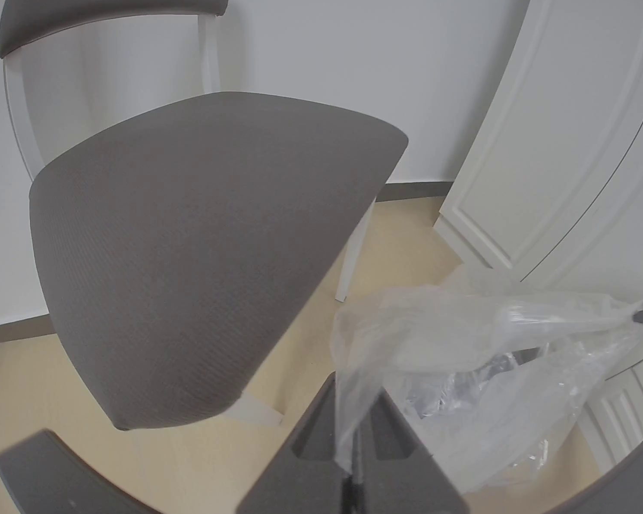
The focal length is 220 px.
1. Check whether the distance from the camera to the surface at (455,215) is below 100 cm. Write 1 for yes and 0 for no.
1
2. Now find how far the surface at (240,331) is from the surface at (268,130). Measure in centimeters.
The surface at (268,130) and the surface at (240,331) are 20.0 cm apart.
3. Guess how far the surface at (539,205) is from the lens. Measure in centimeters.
Seen from the camera, the surface at (539,205) lies at a depth of 42.5 cm.
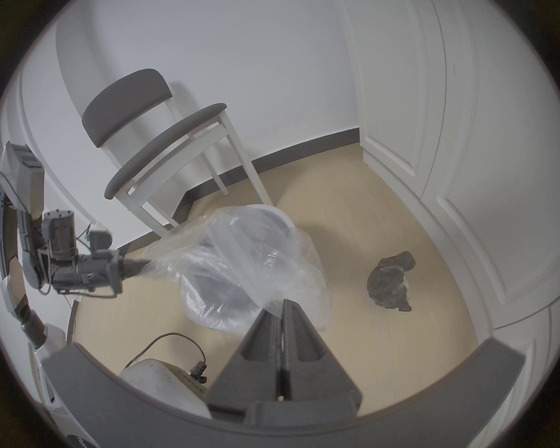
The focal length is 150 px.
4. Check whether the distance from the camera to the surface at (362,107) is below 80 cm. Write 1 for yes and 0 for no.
1
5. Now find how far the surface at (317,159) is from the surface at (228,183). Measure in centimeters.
The surface at (228,183) and the surface at (317,159) are 55.6 cm apart.
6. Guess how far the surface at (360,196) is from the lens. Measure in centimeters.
Seen from the camera, the surface at (360,196) lies at a depth of 53.9 cm.
